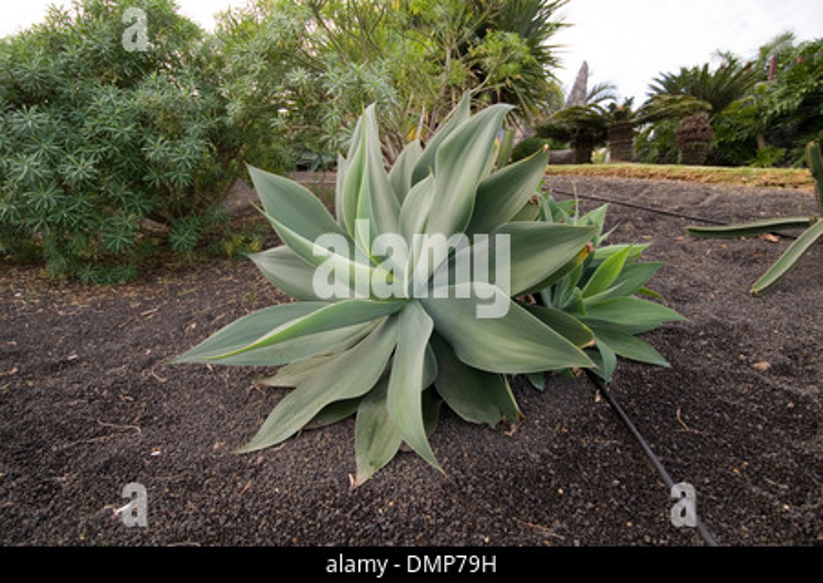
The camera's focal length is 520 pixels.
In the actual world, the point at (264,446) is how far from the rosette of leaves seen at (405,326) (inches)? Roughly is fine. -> 17 inches
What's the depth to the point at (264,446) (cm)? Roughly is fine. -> 117 centimeters
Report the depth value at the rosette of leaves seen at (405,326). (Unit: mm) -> 1154 millimeters
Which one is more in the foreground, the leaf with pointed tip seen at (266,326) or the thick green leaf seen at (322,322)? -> The thick green leaf
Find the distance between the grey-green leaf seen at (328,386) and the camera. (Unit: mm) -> 1222 millimeters
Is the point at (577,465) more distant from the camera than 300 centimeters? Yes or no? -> No
